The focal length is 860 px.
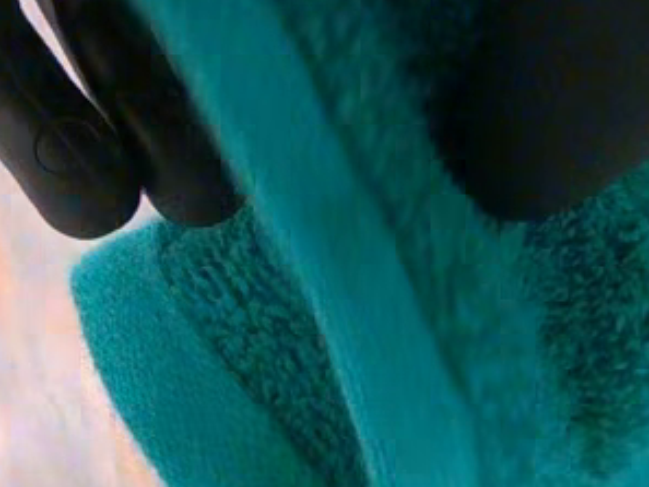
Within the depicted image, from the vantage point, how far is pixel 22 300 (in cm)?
49.0

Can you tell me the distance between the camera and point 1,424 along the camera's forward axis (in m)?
0.470

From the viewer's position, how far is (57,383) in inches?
18.71

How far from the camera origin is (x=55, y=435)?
1.533ft
